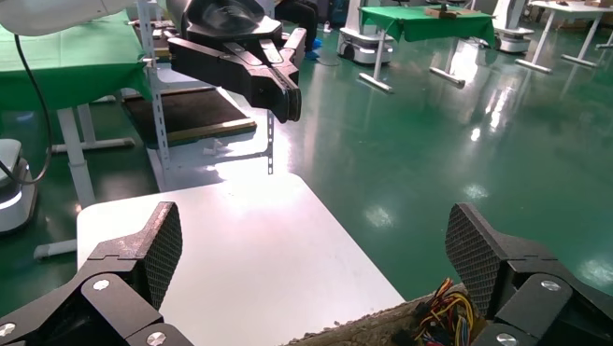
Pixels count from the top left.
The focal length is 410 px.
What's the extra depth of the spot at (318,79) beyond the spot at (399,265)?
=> I'd say 2.27 m.
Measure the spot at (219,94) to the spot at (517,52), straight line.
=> Estimated: 5.32 m.
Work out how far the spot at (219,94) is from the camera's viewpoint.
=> About 2.25 m.
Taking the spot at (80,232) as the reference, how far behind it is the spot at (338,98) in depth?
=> It's 2.87 m deeper.
